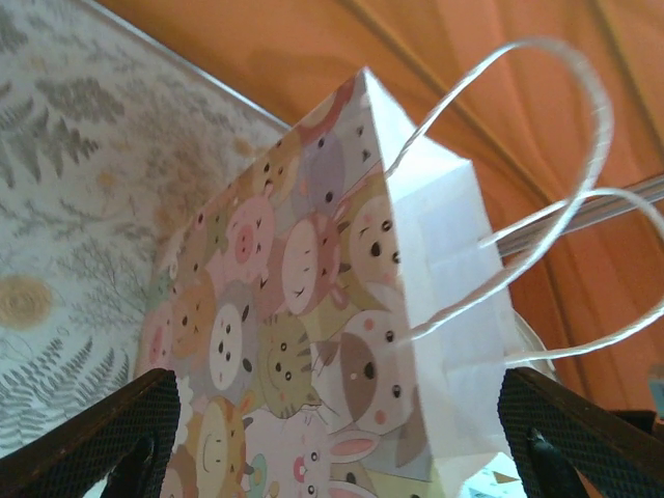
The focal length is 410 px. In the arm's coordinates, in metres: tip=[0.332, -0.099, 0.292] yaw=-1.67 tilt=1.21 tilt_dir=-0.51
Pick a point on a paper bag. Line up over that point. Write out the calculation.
Paper bag: at (288, 291)
Spot straight below the gripper: (28, 462)
Gap right in the image ≈ 0.049 m
Gap up in the image ≈ 0.072 m
Image right, in the arm's axes = (cos(yaw), sin(yaw)) = (cos(-1.67), sin(-1.67)) = (-0.099, -0.995)
Image up, in the arm's axes = (-sin(yaw), cos(yaw)) = (0.995, -0.099)
Move = gap right * image right + gap up * image up = 0.049 * (-0.099, -0.995) + 0.072 * (0.995, -0.099) = (0.067, -0.056) m
Goal = tip + move = (0.332, -0.099) + (0.067, -0.056) = (0.399, -0.155) m
Length of the move = sqrt(0.067^2 + (-0.056)^2) = 0.087 m
Lined up before the move (within 0.02 m)? 0.087 >= 0.02, so no
